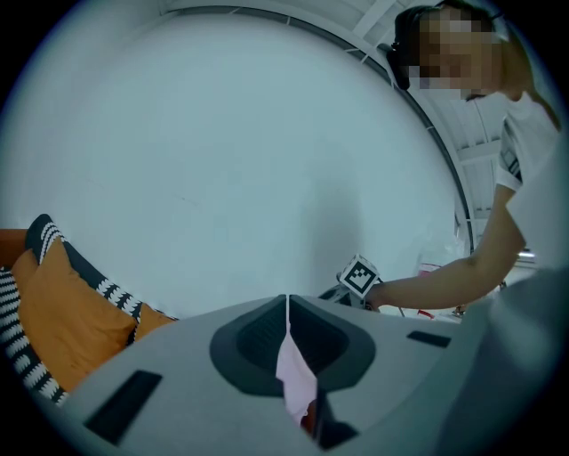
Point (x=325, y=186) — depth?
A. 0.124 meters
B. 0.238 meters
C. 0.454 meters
C
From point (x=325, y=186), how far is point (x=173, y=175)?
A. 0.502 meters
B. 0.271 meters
A
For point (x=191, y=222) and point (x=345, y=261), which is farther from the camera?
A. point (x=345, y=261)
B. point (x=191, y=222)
A
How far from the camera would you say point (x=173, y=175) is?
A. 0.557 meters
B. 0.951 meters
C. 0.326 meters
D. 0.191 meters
C
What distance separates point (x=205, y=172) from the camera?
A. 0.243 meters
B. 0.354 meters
B
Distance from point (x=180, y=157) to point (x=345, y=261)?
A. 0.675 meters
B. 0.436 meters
A
